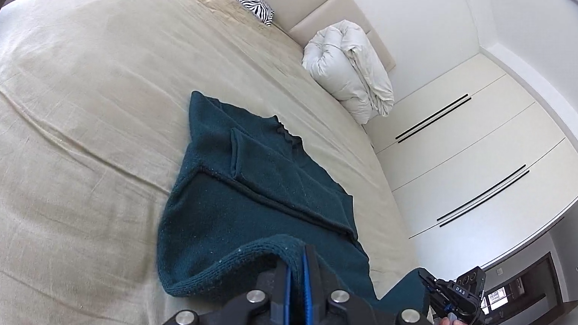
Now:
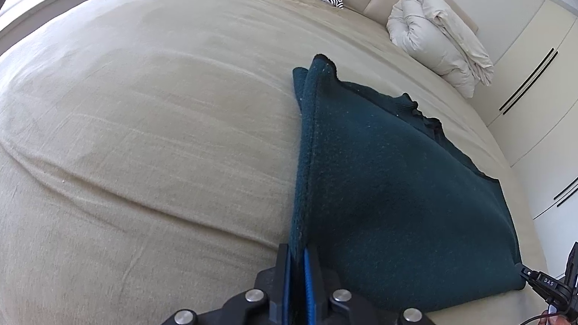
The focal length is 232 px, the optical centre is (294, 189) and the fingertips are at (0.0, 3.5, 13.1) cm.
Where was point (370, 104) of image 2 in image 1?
[234, 123]
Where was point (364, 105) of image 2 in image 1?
[229, 123]
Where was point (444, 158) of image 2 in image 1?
[290, 166]
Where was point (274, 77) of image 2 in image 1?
[179, 95]
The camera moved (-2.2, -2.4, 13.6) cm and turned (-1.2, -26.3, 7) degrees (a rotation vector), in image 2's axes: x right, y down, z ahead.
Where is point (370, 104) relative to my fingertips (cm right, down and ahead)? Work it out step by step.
Match in image 1: (234, 123)
Lens distortion: too large to triangulate
Depth by eye ≈ 25.4 cm
Right of the camera ≈ 9.1 cm
Down from the camera ≈ -10.3 cm
Offset = (right, down, depth) − fingertips = (9.1, -10.3, 25.4) − (0.0, 3.5, 13.1) = (9.1, -13.8, 12.3) cm
Is that point where the fingertips would close? no
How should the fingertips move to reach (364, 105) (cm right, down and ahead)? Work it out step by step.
Match in image 1: (229, 123)
Lens distortion: too large to triangulate
Depth by eye ≈ 24.0 cm
Right of the camera ≈ 7.9 cm
Down from the camera ≈ -9.5 cm
Offset = (right, down, depth) − fingertips = (7.9, -9.5, 24.0) − (0.0, 3.5, 13.1) = (7.9, -13.0, 10.9) cm
Is that point where the fingertips would close? no
